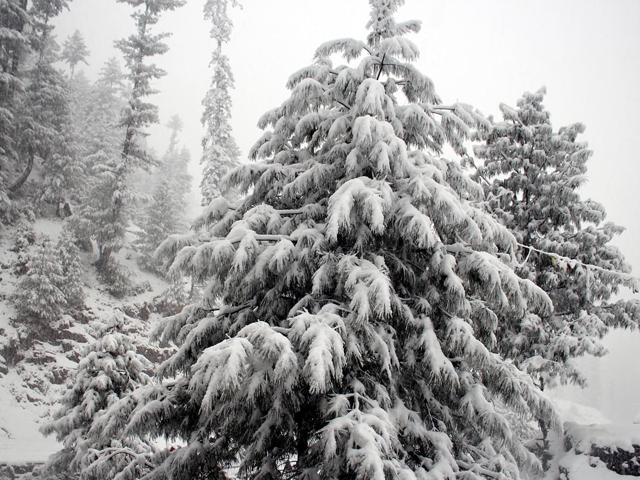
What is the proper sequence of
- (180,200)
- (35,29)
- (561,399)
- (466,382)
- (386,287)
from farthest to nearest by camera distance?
(561,399)
(180,200)
(35,29)
(466,382)
(386,287)

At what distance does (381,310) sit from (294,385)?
48.8 inches

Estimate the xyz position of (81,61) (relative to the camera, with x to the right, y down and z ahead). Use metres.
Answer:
(-25.65, -19.23, 43.61)

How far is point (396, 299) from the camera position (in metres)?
5.00

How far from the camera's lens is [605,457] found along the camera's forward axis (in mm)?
10943

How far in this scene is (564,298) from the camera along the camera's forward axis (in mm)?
13169

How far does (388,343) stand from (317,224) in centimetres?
183

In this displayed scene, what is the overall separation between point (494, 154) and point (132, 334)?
802 inches

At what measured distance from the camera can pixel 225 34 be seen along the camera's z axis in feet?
80.7

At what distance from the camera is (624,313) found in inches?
505

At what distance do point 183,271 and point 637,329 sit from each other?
49.7 feet

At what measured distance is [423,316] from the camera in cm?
521

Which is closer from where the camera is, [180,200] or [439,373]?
[439,373]

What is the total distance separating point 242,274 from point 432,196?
2599mm

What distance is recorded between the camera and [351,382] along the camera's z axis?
4.67 m

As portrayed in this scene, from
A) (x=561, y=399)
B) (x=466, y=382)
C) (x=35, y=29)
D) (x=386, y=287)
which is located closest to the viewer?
(x=386, y=287)

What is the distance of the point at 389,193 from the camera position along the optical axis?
489 cm

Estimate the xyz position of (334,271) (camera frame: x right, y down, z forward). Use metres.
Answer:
(0.19, 0.40, 5.04)

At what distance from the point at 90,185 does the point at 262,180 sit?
25.2 metres

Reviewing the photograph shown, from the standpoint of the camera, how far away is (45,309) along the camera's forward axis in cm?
1917

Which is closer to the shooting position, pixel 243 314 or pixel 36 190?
pixel 243 314

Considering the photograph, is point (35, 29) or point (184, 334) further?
point (35, 29)

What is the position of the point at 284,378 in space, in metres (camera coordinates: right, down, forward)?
(-0.37, 1.44, 4.18)
